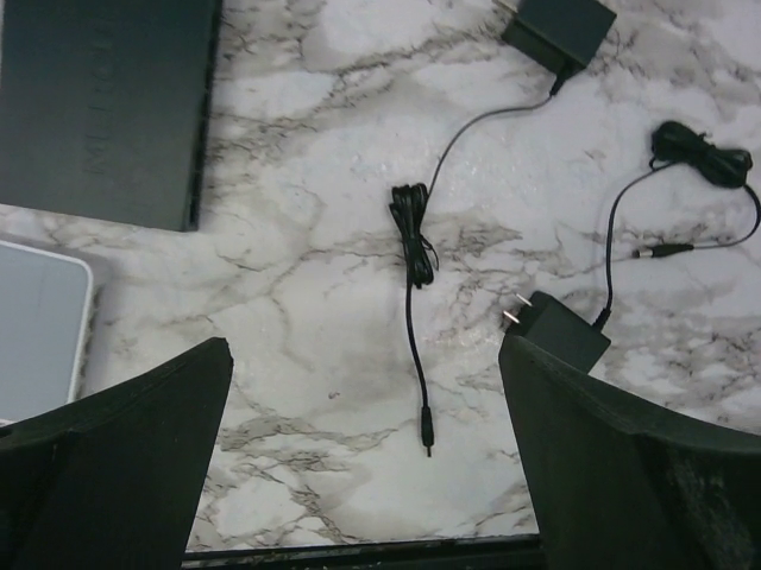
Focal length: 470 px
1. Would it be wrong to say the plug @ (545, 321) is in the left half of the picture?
yes
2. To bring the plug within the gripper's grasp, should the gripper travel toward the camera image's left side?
no
